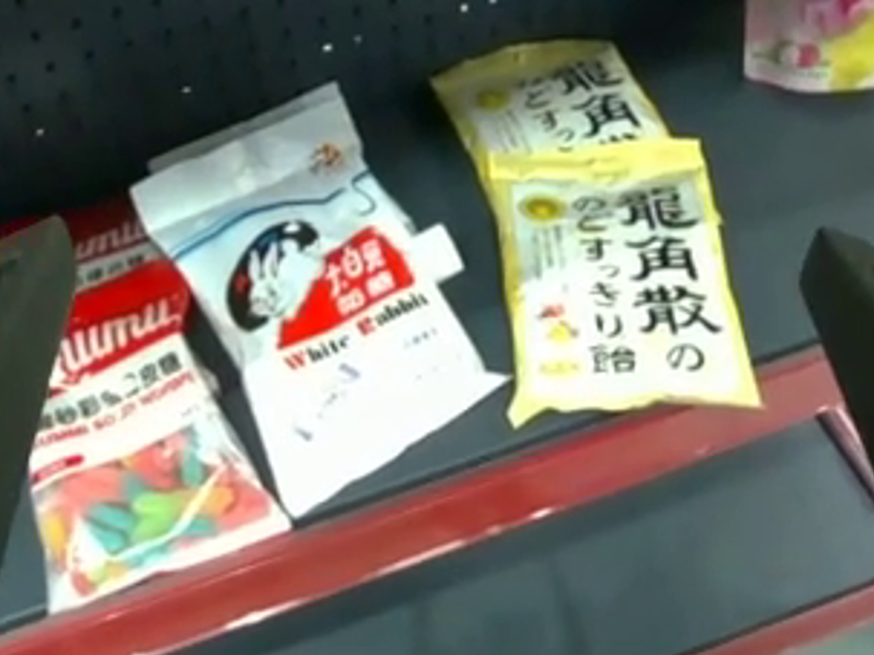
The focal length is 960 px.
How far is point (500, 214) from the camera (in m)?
0.587
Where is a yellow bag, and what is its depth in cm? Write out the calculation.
Pixel: (627, 330)
Edges: (507, 289), (725, 270)
Apparent size = √((725 - 507)² + (289 - 270)²) = 219 px
Real size ≈ 12.4 cm
Depth = focal length × real size / apparent size = 960 × 12.4 / 219 = 54.4 cm
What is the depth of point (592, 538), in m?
0.885
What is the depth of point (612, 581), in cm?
86.1
